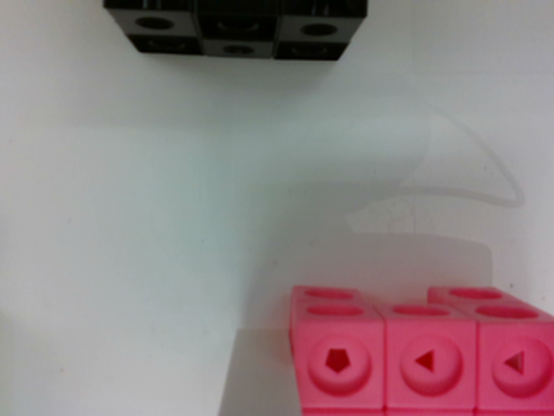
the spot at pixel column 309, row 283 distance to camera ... 15.5 centimeters
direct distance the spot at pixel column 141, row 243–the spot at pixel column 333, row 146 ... 6.2 centimeters
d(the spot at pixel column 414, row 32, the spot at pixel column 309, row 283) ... 7.8 centimeters
